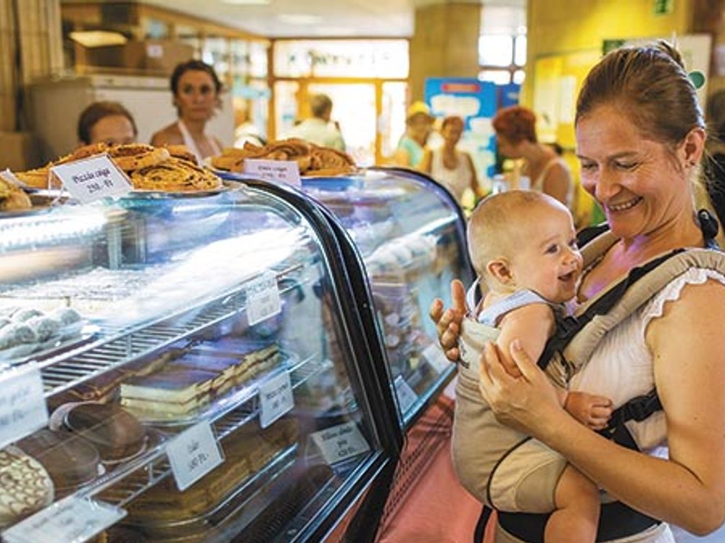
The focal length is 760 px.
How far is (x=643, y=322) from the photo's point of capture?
1.22 metres

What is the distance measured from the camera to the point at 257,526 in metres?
1.52

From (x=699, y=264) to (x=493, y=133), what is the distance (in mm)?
7635

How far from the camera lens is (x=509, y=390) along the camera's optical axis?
1.21 metres

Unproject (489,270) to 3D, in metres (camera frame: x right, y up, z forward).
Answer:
(0.25, 0.00, 1.50)

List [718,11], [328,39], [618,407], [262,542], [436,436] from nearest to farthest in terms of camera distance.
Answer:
[618,407], [262,542], [436,436], [718,11], [328,39]

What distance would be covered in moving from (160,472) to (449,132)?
498 centimetres

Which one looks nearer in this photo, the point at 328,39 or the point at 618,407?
the point at 618,407

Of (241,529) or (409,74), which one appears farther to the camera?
(409,74)

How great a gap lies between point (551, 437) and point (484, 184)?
25.0 feet

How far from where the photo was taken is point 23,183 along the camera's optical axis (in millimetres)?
1698

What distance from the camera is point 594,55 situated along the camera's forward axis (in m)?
6.36

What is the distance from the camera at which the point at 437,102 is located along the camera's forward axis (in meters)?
8.96

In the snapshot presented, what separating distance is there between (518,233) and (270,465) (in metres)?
0.75

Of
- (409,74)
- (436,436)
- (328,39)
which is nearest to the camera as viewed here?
(436,436)

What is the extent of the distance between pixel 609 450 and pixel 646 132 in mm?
530

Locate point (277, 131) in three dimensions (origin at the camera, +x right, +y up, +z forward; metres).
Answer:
(-1.72, 2.87, 15.58)

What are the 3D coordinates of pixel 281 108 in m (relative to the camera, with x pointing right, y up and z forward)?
(-1.61, 3.25, 15.20)

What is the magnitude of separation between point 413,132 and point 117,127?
4.36 m

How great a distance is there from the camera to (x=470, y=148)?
8.78 m

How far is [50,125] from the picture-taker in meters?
4.79

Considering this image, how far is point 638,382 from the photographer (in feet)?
4.06

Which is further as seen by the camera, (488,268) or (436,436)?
(436,436)
